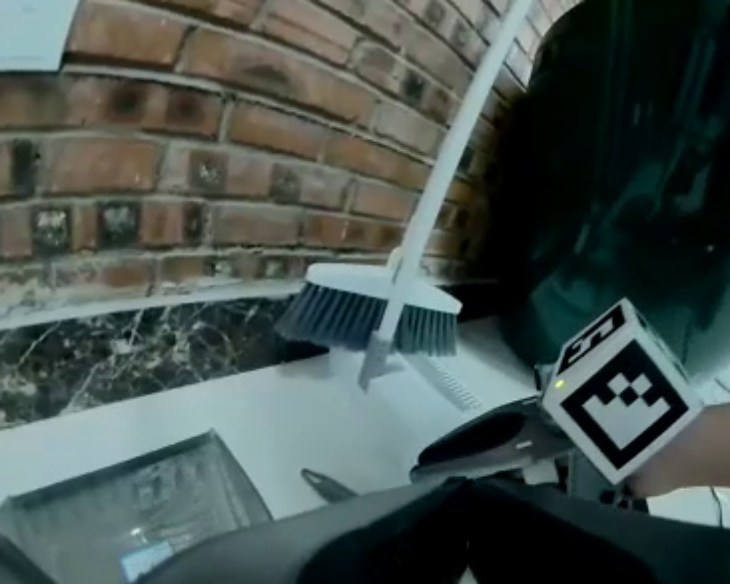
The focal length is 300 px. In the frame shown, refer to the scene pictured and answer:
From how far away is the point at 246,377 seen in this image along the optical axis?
1.389 feet

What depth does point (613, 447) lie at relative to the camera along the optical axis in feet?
0.318

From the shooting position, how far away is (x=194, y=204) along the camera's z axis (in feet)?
1.090

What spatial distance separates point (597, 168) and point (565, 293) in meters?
0.262

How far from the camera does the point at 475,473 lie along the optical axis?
6.02 inches

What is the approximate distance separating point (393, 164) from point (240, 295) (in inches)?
11.40

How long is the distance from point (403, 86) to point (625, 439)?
1.602 ft

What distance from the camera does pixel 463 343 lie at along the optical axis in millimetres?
662

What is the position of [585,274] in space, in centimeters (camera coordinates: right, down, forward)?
(42.8, -4.8, 49.1)

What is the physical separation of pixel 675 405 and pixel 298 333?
0.372 meters

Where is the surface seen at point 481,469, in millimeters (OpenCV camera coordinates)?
(65, 107, 152)

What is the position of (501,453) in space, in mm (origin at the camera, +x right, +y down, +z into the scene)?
(78, 98, 152)

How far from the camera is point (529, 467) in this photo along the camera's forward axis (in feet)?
0.440

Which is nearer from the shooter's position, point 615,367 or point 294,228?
point 615,367

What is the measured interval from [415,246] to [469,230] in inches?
14.55

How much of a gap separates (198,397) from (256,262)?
0.608ft

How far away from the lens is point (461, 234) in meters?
0.638

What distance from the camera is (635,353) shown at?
0.318 feet

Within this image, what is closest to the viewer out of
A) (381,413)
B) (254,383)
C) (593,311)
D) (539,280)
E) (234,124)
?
(234,124)

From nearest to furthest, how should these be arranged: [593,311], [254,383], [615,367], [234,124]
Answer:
[615,367] → [234,124] → [254,383] → [593,311]

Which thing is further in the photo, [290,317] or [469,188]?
[469,188]

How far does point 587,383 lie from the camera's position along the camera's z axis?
109mm

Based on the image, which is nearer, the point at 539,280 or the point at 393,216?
the point at 393,216
